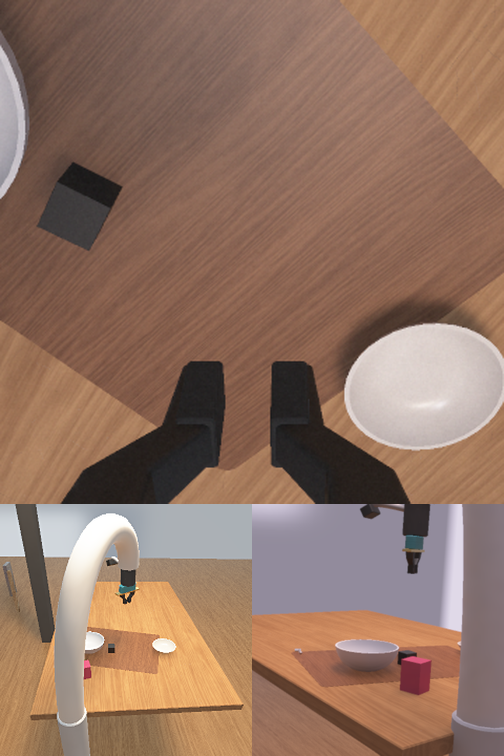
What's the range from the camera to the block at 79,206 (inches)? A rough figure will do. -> 13 inches
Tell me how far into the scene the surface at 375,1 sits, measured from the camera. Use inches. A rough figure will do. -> 12 inches
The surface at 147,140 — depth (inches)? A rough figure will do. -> 13 inches
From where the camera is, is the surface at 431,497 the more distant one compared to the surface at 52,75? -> Yes
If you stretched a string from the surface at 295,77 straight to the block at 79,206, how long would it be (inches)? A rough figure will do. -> 5 inches
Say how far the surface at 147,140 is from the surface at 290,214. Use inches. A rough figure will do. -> 3 inches
